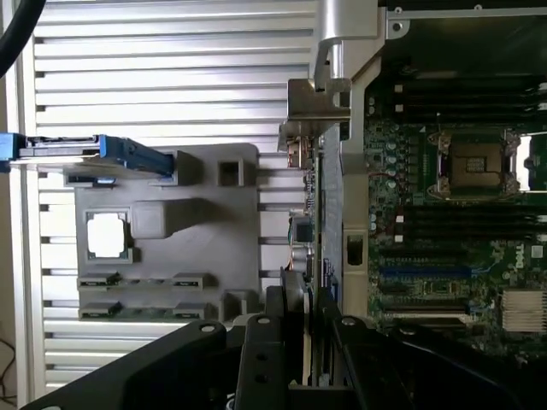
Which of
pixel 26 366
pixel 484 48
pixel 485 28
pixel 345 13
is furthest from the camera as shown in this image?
pixel 26 366

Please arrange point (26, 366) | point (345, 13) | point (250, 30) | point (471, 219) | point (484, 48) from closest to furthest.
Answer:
1. point (345, 13)
2. point (484, 48)
3. point (471, 219)
4. point (250, 30)
5. point (26, 366)

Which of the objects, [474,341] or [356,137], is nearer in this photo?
[356,137]

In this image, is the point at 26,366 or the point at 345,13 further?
the point at 26,366

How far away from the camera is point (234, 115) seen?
1.292ft

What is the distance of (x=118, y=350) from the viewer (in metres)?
0.412

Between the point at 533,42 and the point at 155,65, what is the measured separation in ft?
1.227

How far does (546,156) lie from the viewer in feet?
1.163

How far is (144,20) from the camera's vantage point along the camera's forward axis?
0.392 metres

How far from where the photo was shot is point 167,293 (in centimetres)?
39.5

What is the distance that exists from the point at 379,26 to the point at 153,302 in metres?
0.361

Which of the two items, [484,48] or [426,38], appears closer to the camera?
[426,38]

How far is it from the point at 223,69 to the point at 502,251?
37.3cm

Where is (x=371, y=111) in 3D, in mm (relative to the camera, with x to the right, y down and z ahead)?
(105, -104, 358)

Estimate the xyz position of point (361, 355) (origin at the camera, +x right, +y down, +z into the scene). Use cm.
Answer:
(2.3, 3.9, 8.8)

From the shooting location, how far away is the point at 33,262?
1.354 feet

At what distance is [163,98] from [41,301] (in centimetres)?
29.5

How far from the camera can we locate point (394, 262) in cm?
36.9

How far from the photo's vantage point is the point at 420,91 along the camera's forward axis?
1.170 feet

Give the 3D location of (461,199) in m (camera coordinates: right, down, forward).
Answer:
(0.203, -0.010, 0.359)

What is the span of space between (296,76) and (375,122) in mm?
106

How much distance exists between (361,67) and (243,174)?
0.562ft

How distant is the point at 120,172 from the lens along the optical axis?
12.79 inches
